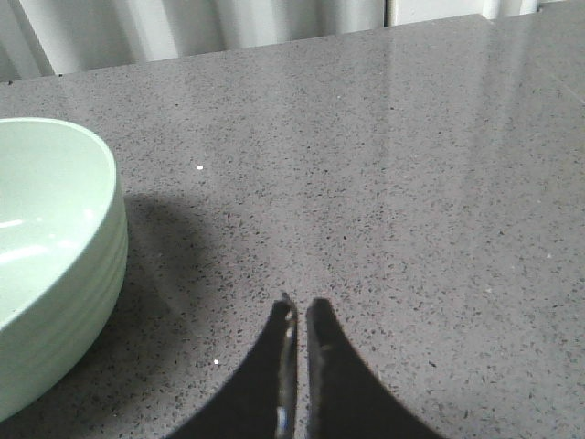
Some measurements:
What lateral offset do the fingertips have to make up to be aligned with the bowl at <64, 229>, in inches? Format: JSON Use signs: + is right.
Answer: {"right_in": -6}
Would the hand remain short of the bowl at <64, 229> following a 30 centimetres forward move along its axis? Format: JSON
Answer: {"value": false}
